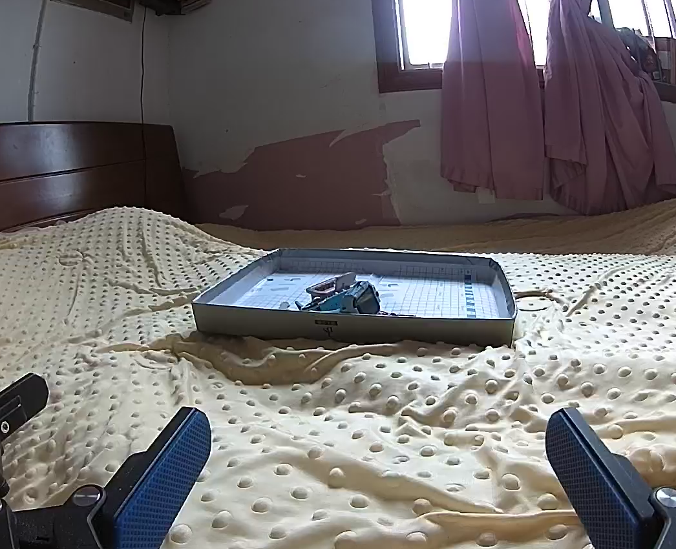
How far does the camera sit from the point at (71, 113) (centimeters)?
102 cm
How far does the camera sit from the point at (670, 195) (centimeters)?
103 cm
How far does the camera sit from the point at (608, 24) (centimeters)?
101 cm
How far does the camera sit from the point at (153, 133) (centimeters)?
136 cm
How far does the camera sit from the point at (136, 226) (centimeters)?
77 cm
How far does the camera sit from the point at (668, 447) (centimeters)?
13 cm
